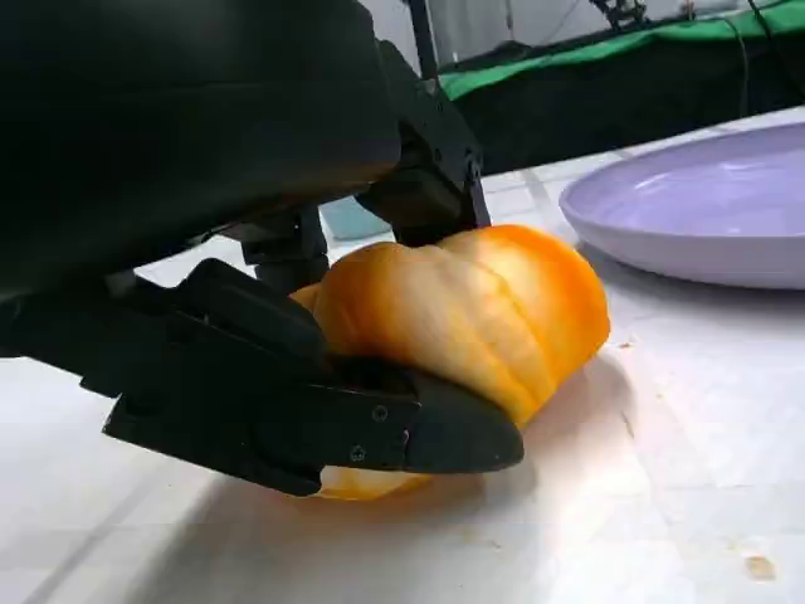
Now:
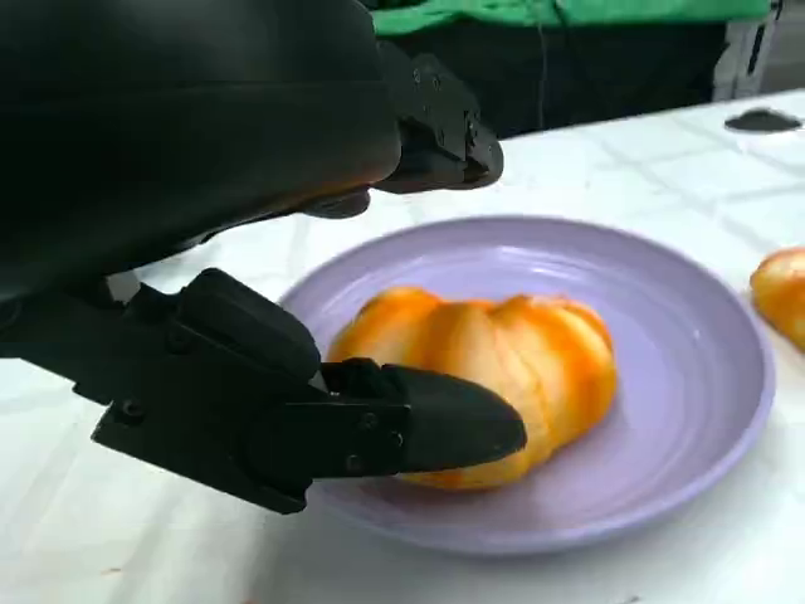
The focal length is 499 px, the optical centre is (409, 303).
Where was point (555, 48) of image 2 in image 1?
[757, 55]
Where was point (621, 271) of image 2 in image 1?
out of view
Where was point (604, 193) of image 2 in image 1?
out of view
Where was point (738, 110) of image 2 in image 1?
out of view
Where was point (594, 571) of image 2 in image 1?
out of view
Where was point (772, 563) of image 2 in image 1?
out of view
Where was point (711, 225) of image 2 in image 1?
out of view
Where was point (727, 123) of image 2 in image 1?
out of view
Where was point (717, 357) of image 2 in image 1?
out of view
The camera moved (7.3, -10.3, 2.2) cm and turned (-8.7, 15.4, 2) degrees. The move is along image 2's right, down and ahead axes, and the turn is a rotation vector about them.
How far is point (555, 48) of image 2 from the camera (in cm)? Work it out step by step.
In image 1: (757, 55)
Lens distortion: small
With the camera's turn undone = (757, 55) rotated by (8.7, -15.4, -2) degrees = (597, -15)
Shift in y = -15 - 48 = -63 px
Pixels from centre = -15 - 303 = -318 px
Depth = (focal length × move down - pixels from centre × move ahead) / shift = (499 × (-10.3) - (-318) × 2.2) / (-63) = (-5139.7 - (-699.6)) / (-63) = -4440.1 / (-63) = 70.5 cm
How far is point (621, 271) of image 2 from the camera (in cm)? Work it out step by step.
In image 1: out of view, so can't triangulate
Depth ≈ 24.9 cm
